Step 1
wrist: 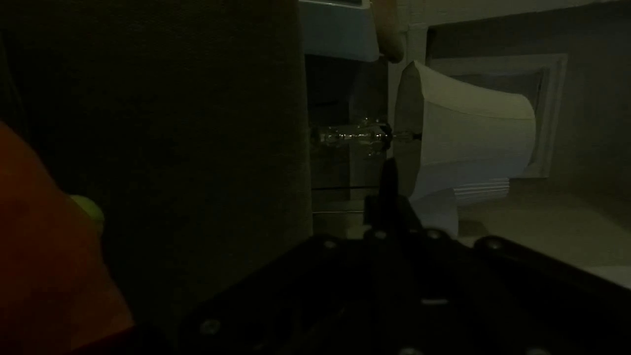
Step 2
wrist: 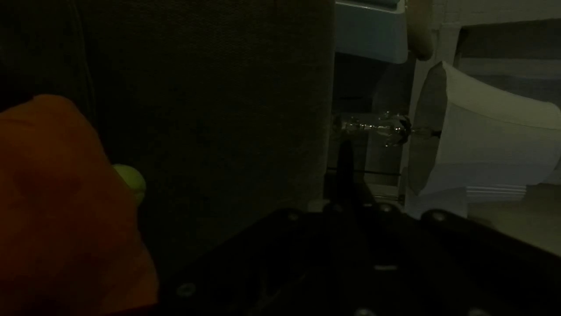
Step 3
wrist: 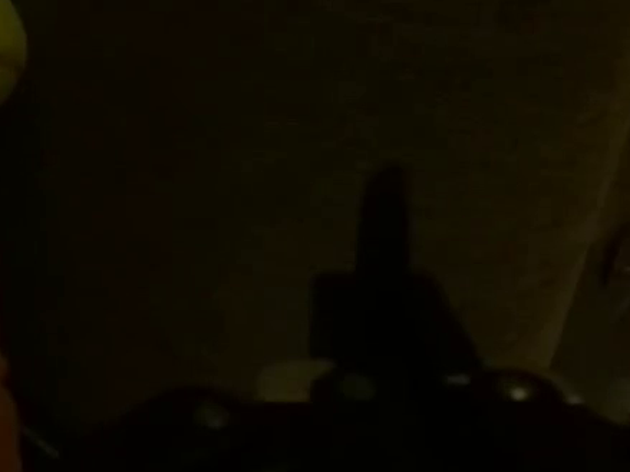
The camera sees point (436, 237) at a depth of 0.463 meters.
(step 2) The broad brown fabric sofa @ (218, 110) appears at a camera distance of 0.378 meters.
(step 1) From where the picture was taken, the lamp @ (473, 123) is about 1.017 meters away.
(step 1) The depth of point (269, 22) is 0.426 meters.
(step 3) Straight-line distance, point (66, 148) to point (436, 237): 0.164 meters.
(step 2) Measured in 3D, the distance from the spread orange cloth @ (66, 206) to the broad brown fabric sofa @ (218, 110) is 0.193 meters.
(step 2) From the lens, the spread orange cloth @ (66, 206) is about 0.226 meters away.
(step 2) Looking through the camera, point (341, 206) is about 0.129 meters away.
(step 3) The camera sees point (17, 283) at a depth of 0.484 meters.
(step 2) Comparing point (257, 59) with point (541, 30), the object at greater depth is point (541, 30).
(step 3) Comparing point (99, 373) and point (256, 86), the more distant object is point (99, 373).
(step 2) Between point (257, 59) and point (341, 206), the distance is 0.290 meters.
